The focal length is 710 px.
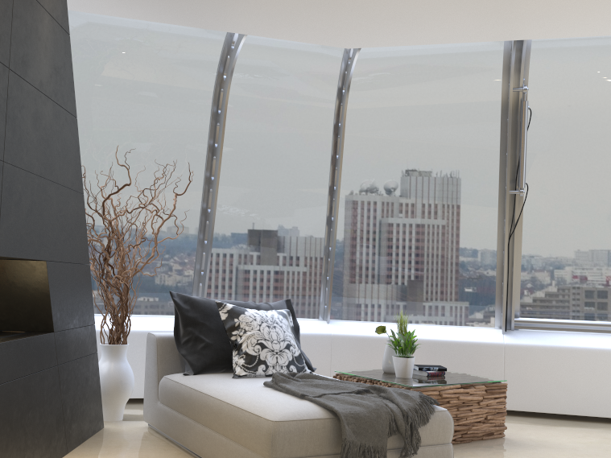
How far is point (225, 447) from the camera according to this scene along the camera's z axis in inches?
153

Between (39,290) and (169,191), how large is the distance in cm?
264

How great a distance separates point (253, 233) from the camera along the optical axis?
6.77 metres

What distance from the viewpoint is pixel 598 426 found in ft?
19.6

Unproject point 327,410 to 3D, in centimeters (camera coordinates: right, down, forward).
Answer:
(11, 94, 369)

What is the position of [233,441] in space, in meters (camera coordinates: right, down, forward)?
(-0.39, 1.15, 3.82)

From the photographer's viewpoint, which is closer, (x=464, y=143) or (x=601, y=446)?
(x=601, y=446)

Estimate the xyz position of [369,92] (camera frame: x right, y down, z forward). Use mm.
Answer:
(592, -1253, 6619)

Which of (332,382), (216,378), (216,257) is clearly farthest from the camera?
(216,257)

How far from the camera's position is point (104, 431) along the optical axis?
4.96 m

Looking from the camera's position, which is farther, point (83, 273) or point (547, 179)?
point (547, 179)

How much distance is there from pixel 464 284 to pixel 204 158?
2.71 metres

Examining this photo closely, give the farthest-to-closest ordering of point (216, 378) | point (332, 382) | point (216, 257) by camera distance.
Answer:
point (216, 257), point (216, 378), point (332, 382)

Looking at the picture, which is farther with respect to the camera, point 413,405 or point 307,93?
point 307,93

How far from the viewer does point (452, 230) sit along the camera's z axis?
6.74m

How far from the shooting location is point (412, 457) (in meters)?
3.84

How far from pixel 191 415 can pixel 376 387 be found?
46.2 inches

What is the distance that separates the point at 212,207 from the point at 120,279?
1.29 m

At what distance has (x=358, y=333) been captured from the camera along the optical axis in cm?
663

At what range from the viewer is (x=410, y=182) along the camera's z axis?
6739mm

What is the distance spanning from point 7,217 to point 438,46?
411 cm

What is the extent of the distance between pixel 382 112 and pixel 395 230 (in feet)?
3.69

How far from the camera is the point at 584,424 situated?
601cm
